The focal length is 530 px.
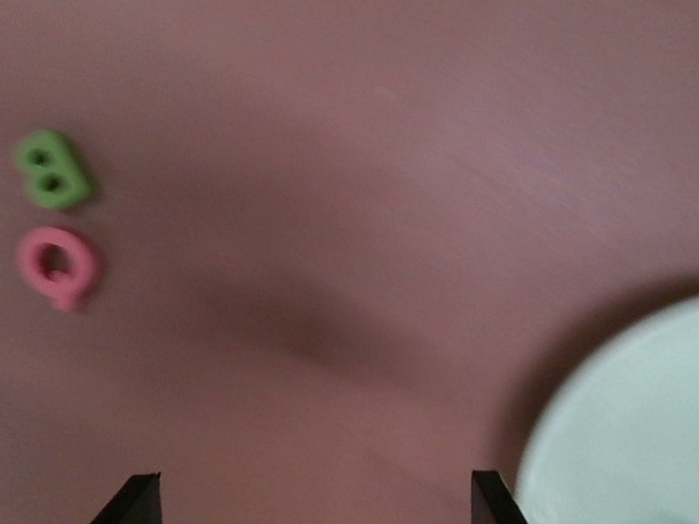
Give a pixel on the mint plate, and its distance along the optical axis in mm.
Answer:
(675, 425), 240 mm

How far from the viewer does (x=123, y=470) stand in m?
0.264

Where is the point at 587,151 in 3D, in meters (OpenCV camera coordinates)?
(0.101, -0.047, 0.224)

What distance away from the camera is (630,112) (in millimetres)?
220

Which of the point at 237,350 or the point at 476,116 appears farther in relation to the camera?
the point at 237,350

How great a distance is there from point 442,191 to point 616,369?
114 millimetres

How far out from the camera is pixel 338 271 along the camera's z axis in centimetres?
23.9

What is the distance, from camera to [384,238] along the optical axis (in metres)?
0.236

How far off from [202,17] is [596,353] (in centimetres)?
22.6

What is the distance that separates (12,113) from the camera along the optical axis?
0.772 feet

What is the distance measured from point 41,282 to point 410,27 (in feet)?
0.651

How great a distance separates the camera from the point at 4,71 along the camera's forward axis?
232 mm

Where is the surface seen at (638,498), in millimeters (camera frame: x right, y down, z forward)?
(140, 115, 247)

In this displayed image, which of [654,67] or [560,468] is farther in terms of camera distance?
[560,468]

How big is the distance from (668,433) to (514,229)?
12.3 centimetres

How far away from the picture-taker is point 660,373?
236 mm

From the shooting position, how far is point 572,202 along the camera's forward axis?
0.228 meters
